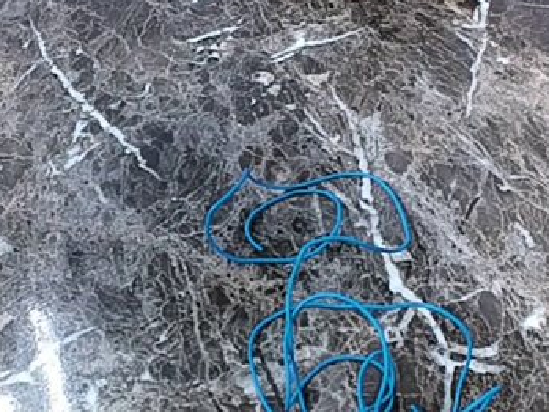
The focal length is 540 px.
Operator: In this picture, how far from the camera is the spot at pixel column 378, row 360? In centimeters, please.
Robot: Around 23.3 centimeters
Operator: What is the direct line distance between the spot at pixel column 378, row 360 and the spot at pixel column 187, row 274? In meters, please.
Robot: Around 0.106 meters
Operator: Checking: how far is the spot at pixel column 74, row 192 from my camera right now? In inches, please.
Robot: Around 12.6 inches
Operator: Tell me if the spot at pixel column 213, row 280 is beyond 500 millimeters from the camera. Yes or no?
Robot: No
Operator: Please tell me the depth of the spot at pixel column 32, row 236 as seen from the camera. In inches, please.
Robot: Around 12.1 inches
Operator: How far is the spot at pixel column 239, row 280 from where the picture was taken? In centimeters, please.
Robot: Around 26.8 centimeters
